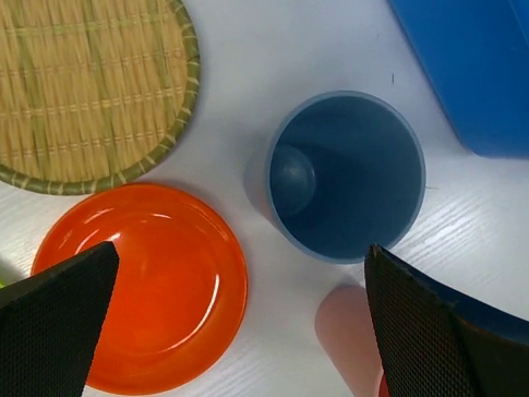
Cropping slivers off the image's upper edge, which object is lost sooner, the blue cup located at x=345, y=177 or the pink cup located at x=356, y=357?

the blue cup

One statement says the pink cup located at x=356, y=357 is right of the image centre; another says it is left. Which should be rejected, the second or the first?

the second

